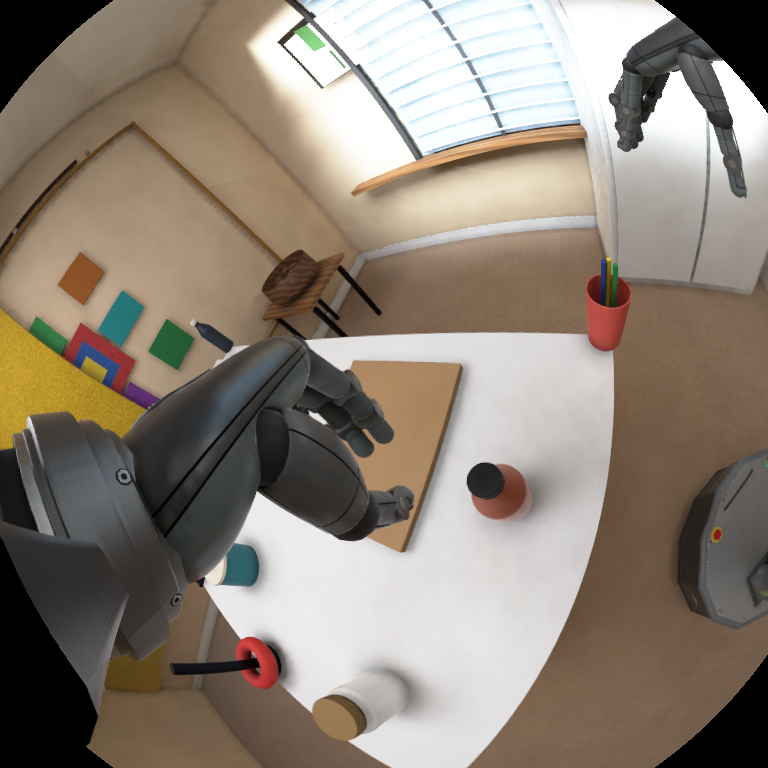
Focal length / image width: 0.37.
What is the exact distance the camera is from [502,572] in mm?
300

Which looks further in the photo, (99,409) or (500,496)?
(99,409)

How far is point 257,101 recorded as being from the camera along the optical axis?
1128mm

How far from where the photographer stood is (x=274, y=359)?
106 mm

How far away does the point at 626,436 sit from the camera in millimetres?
821

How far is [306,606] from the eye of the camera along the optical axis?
0.413 m

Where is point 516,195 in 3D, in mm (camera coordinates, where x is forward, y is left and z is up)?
(1412, -860, 1223)

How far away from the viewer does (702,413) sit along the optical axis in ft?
2.045

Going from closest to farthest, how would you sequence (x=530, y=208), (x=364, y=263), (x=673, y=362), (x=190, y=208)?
(x=673, y=362) → (x=190, y=208) → (x=530, y=208) → (x=364, y=263)

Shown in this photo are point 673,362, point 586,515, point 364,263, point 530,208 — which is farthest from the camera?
point 364,263

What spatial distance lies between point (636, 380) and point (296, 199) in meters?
2.520

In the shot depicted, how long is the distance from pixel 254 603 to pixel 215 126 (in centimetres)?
263.5

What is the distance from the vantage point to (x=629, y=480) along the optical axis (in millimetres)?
744

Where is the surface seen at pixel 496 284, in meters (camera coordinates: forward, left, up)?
(1.548, -0.680, 0.602)

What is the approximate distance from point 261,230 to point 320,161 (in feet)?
2.264

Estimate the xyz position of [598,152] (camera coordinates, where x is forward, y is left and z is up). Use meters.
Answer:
(0.663, -0.918, 0.991)

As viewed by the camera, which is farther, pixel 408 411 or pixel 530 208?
pixel 530 208

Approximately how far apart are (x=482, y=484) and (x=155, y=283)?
182.7cm

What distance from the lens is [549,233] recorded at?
149.9 centimetres

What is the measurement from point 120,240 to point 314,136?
1.435m

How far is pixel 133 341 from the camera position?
1.127 m

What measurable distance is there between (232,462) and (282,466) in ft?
0.069

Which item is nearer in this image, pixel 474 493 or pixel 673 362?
pixel 474 493
